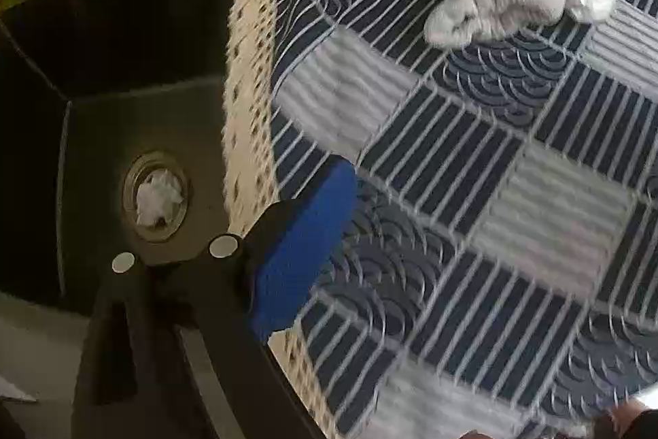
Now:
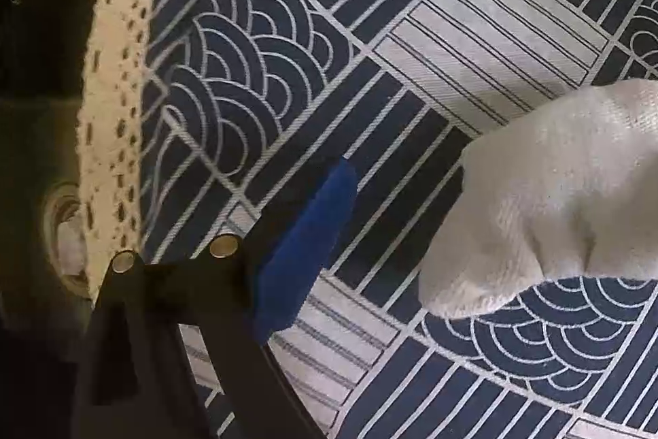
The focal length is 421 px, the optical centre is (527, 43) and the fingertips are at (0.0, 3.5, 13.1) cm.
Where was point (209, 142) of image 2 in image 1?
[321, 0]
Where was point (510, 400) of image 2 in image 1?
[481, 126]
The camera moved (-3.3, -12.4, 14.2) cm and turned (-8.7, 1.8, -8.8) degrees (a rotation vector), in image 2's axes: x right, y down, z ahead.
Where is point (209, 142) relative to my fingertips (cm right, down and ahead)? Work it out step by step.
In image 1: (321, 0)
Lens distortion: too large to triangulate
Depth: about 11.3 cm
Right of the camera: about -11.2 cm
Down from the camera: about 3.5 cm
Offset = (right, down, depth) - fingertips = (-11.2, 3.5, 11.3) - (0.0, 3.5, 13.1) = (-11.2, 0.0, -1.8) cm
Would closing now pinch that exact spot? no
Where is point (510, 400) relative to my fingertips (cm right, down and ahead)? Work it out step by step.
In image 1: (481, 126)
Lens distortion: too large to triangulate
Depth: about 11.1 cm
Right of the camera: about -0.6 cm
Down from the camera: about 12.9 cm
Offset = (right, down, depth) - fingertips = (-0.6, 12.9, 11.1) - (0.0, 3.5, 13.1) = (-0.6, 9.4, -2.0) cm
Would closing now pinch that exact spot? no
